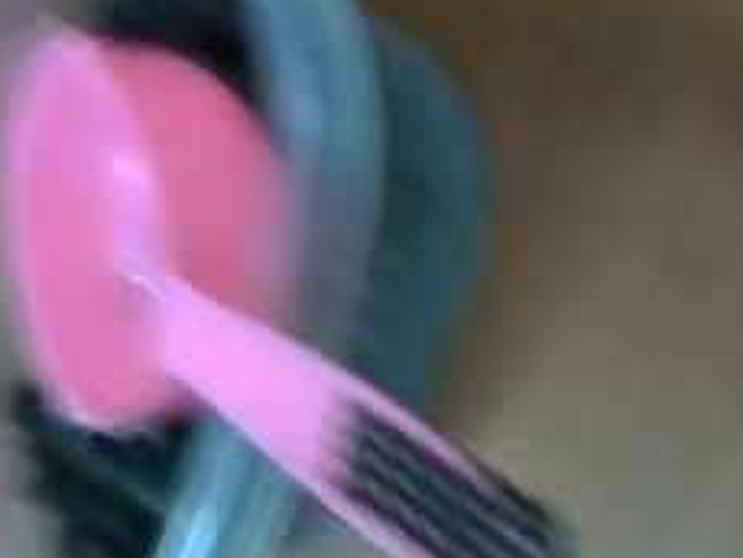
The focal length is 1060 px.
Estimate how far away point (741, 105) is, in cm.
20.0
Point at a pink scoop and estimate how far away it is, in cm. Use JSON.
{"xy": [134, 150], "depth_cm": 18.4}
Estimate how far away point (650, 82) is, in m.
0.209
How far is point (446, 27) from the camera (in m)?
0.234
